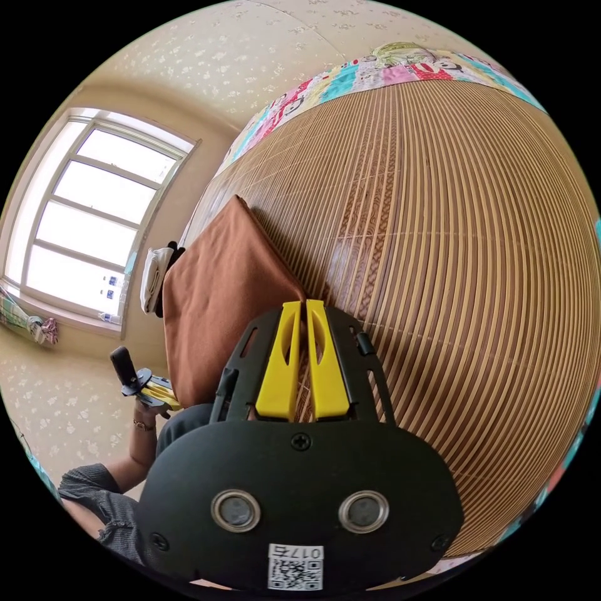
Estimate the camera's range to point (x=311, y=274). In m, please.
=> It's about 0.216 m away.
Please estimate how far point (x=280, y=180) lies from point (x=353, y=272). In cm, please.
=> About 28.6 cm apart.
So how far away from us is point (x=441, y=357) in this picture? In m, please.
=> Maybe 0.100 m.
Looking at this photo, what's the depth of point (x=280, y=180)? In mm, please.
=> I'd say 314 mm.
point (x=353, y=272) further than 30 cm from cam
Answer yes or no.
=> no
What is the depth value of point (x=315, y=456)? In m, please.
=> It's roughly 0.040 m from the lens.
